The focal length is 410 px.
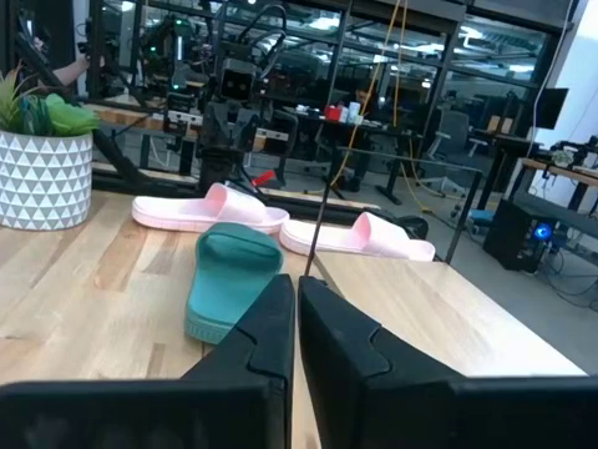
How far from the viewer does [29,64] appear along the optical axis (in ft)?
2.07

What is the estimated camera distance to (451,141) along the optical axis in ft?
15.68

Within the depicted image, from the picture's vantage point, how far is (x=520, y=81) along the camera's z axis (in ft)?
15.31

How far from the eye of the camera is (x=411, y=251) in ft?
2.08

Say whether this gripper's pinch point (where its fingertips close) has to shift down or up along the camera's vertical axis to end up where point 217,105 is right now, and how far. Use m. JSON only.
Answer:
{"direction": "up", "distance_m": 0.179}

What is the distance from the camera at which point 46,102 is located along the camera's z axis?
1.644 feet

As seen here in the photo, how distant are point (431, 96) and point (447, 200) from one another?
1.37m

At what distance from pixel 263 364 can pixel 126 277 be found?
1.424ft

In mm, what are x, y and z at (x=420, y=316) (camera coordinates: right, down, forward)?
(122, 93, 422)

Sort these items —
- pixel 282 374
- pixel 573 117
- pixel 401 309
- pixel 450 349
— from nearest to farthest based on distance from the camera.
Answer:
pixel 282 374 → pixel 450 349 → pixel 401 309 → pixel 573 117

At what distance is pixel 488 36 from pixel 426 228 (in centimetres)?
462.9

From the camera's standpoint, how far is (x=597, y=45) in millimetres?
4239

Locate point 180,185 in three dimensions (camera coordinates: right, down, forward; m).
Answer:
(-0.229, -0.075, 0.760)

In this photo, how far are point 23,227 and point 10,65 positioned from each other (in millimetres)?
278

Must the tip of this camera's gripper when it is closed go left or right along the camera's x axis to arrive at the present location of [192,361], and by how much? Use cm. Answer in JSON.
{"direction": "left", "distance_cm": 9.4}

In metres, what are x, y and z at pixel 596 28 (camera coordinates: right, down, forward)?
(2.963, -1.965, 4.247)

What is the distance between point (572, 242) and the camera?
3.46 meters

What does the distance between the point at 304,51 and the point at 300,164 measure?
1.21 meters

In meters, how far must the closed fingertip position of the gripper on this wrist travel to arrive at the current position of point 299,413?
0.25

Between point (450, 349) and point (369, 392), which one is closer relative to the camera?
point (369, 392)

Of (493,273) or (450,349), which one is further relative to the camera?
(493,273)

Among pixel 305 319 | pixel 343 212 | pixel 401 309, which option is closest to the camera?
pixel 305 319

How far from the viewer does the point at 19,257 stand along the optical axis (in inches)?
17.17

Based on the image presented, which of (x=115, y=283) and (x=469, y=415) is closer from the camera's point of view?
(x=469, y=415)

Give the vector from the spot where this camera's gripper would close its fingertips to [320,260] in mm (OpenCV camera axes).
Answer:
(24, 26, 390)

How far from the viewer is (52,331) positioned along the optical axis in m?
0.34

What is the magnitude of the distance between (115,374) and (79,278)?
0.16 metres
